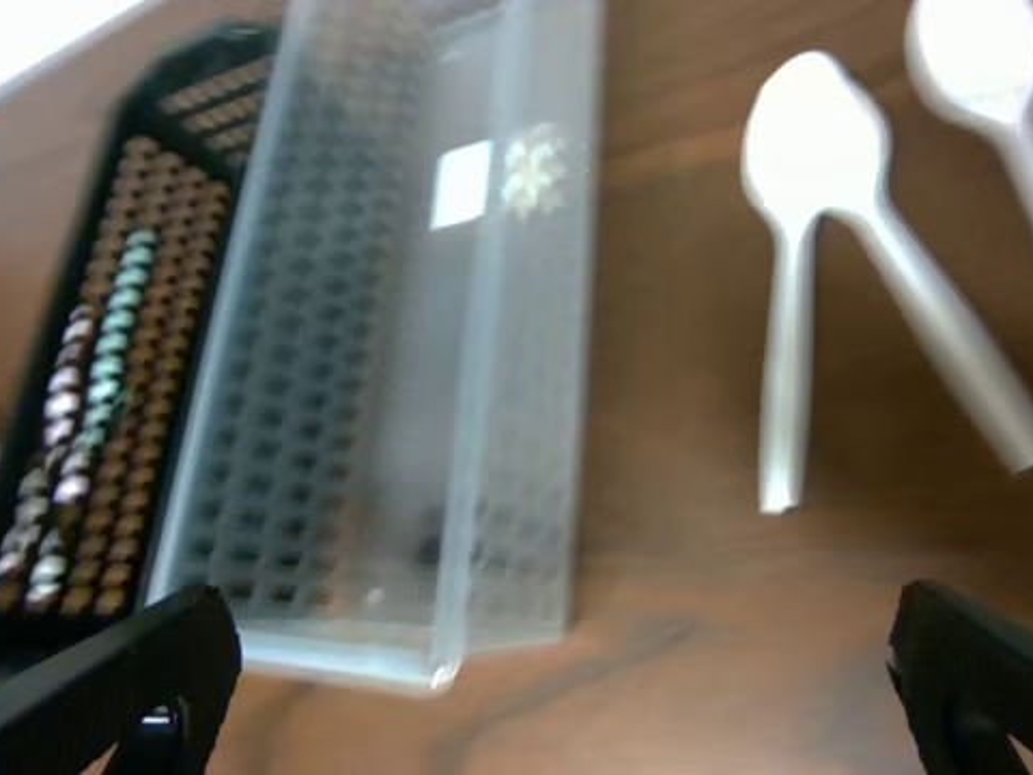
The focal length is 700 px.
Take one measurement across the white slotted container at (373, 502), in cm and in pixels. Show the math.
Actual size: about 14.2 cm
Opposite edges: (212, 325), (583, 350)
Size in the image = sqrt((583 - 212)^2 + (350 - 325)^2) = 372 px
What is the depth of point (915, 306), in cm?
23.3
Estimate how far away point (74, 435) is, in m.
0.33
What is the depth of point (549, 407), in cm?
25.5
